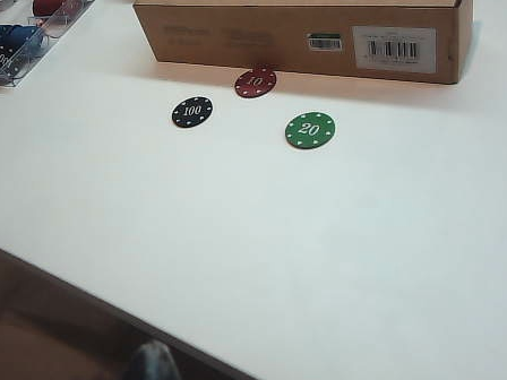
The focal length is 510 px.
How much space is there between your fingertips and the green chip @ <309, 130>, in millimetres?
Roughly 323 mm.

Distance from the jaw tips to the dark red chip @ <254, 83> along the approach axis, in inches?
Approximately 14.4 in.

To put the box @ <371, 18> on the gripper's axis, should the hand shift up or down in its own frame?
In the gripper's frame, the vertical direction toward the box @ <371, 18> is down.

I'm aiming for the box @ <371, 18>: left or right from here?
It's right for the box @ <371, 18>.

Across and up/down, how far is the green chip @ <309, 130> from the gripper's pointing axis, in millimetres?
To center the green chip @ <309, 130> on the tool axis, the gripper moves 87 mm to the right and 113 mm down.

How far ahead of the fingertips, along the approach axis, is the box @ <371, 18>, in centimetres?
31.7 cm or so.

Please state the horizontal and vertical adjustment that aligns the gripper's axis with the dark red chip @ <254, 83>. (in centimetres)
You'd move 4.9 cm to the right and 10.7 cm down.

